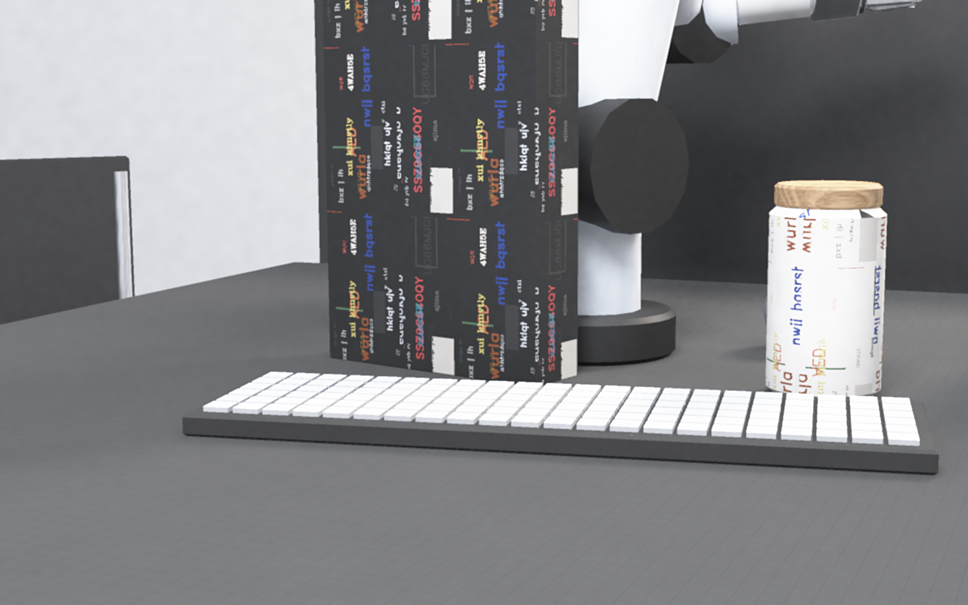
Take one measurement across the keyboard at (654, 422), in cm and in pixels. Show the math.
Physical span ≈ 42.4 cm
Edges: (214, 399), (933, 437)
Apparent span = √((933 - 214)² + (437 - 399)²) = 720 px
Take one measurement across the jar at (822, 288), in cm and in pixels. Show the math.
Physical span ≈ 7.4 cm
Edges: (767, 287), (883, 290)
Apparent span = √((883 - 767)² + (290 - 287)²) = 116 px
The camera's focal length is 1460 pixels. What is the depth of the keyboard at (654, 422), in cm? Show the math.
Depth = focal length × physical span / apparent span = 1460 × 42.4 / 720 = 86.0 cm
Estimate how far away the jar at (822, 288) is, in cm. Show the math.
Depth = focal length × physical span / apparent span = 1460 × 7.4 / 116 = 93.1 cm
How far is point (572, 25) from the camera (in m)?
1.01
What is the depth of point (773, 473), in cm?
78.7
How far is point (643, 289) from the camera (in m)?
1.51
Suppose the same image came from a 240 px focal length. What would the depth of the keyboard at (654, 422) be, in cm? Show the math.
Depth = focal length × physical span / apparent span = 240 × 42.4 / 720 = 14.1 cm
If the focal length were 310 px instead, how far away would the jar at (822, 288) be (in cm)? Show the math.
Depth = focal length × physical span / apparent span = 310 × 7.4 / 116 = 19.8 cm
